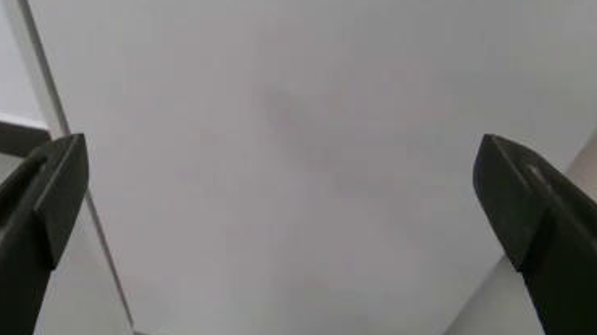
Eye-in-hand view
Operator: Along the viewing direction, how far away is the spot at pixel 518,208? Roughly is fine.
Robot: 5 inches
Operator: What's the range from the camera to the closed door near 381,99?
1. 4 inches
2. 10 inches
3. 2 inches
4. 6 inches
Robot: 2.
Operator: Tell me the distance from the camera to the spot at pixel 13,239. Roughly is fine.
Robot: 3 inches
